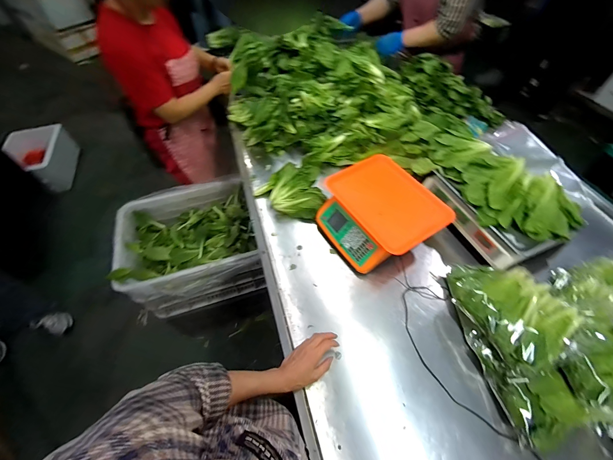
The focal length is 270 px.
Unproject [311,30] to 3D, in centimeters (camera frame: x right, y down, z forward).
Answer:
(2.2, -94.6, 127.3)

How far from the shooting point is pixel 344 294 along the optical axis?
704 mm

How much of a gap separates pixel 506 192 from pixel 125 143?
6.773 ft

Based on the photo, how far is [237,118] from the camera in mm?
1062

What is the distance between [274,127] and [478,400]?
98.5cm

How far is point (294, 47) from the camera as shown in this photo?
128.8cm

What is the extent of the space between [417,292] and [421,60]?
1049 millimetres

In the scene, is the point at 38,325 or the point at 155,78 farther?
the point at 38,325

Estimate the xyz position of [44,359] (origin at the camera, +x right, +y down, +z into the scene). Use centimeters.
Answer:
(-112.6, 56.0, 116.2)

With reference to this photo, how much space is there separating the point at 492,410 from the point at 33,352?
165.8 cm

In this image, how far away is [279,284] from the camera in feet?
2.281

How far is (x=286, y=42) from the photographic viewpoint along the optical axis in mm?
1305

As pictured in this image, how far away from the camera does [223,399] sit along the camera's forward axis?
15.91 inches

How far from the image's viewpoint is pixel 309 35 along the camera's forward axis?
1.281m

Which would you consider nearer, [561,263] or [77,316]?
[561,263]

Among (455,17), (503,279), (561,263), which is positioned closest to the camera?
(503,279)

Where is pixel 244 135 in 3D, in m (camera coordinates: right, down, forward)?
(-0.233, -0.357, 1.019)

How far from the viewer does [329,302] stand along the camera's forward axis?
0.689 m

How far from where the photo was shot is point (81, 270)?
1.484 meters

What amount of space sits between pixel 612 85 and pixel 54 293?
143.56 inches

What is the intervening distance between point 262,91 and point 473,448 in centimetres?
125.2

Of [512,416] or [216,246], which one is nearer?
[512,416]

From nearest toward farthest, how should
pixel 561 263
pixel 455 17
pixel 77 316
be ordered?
pixel 561 263 < pixel 455 17 < pixel 77 316
